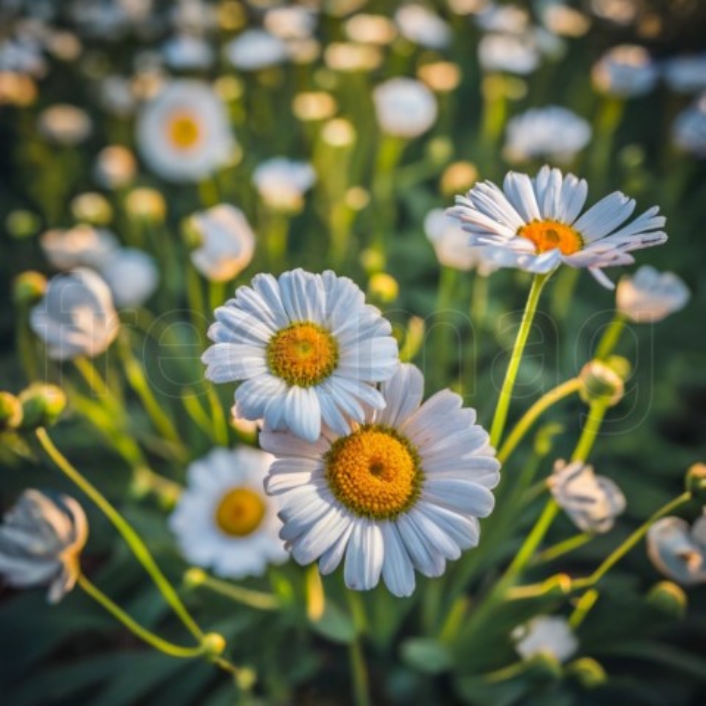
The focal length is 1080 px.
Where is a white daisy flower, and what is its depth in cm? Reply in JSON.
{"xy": [387, 489], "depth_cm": 18.8}
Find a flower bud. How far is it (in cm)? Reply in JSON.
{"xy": [600, 384], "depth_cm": 22.3}
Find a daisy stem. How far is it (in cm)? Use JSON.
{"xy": [122, 531], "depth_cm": 22.8}
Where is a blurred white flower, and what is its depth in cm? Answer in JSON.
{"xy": [228, 515], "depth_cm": 26.9}
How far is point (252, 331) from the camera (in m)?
0.19
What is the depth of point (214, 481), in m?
0.27
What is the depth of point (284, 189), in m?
0.32
